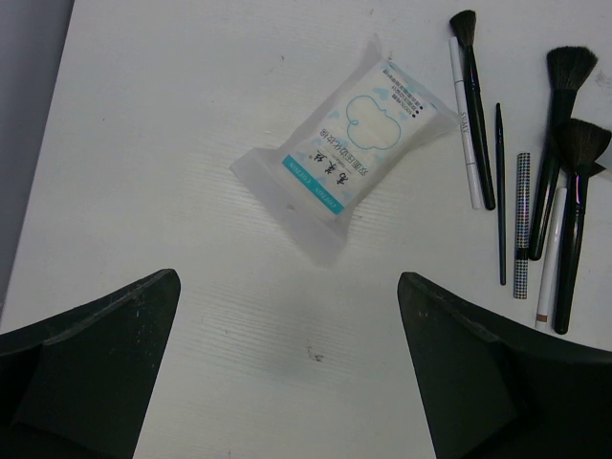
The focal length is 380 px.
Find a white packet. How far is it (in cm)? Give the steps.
Pixel: (311, 182)
Edges: (276, 218), (414, 80)
Span in pixels = sqrt((414 - 276)^2 + (218 - 80)^2) = 195 px
True span: about 16.0 cm
Distance = focal length * true span / span in pixels = 380 * 16.0 / 195 = 31.2 cm
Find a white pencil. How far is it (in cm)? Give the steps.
Pixel: (455, 61)
Edges: (451, 39), (478, 209)
Span in pixels = sqrt((478 - 451)^2 + (209 - 39)^2) = 172 px
True span: about 15.2 cm
Distance = focal length * true span / span in pixels = 380 * 15.2 / 172 = 33.6 cm
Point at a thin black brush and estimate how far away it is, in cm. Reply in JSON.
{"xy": [464, 21], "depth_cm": 31.9}
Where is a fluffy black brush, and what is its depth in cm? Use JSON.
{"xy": [580, 142], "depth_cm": 31.1}
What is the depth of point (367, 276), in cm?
33.0
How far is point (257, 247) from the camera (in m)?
0.33
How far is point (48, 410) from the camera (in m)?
0.07
